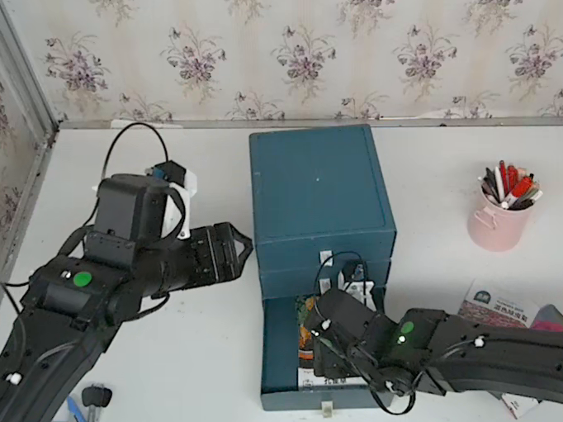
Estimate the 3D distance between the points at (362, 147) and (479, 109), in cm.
46.8
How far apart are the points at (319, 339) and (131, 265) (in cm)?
23.2
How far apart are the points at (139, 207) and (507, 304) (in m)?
0.634
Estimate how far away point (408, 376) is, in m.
0.612
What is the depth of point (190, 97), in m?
1.214
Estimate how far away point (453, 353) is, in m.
0.574
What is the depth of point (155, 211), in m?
0.586
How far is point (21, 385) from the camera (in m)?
0.454
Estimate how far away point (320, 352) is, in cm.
78.8
